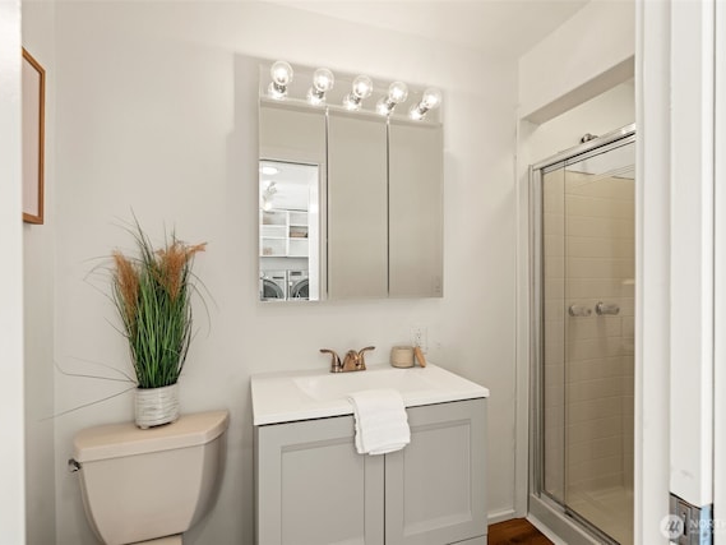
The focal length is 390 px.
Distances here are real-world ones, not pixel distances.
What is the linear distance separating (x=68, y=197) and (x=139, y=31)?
70 cm

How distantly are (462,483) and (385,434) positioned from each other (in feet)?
1.36

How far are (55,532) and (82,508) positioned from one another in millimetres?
110

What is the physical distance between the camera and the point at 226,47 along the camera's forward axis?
165 cm

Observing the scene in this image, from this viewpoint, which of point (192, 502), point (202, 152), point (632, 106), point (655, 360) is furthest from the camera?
point (632, 106)

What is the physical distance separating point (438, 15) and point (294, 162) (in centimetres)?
95

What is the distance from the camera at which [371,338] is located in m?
1.86

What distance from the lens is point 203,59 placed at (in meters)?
1.62

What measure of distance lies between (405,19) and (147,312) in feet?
5.47

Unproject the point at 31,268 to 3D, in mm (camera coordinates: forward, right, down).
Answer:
(1287, -1071, -12)

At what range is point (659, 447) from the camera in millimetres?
461

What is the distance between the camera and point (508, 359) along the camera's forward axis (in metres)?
2.12

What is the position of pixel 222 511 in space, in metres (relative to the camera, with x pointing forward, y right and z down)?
(1.62, -0.57, 0.97)

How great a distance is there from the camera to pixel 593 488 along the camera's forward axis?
6.26 ft

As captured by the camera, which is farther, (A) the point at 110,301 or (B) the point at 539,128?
(B) the point at 539,128

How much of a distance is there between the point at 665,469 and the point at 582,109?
2.38 meters

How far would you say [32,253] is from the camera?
1298 mm

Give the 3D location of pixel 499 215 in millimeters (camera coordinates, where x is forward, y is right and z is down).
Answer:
(2103, 734, -308)

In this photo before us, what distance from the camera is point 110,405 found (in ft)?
4.93

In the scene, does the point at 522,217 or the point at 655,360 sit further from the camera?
the point at 522,217

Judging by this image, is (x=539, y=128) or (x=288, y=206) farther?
(x=539, y=128)

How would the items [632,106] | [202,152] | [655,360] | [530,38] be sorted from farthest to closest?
[632,106]
[530,38]
[202,152]
[655,360]

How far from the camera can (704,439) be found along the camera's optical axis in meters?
0.41
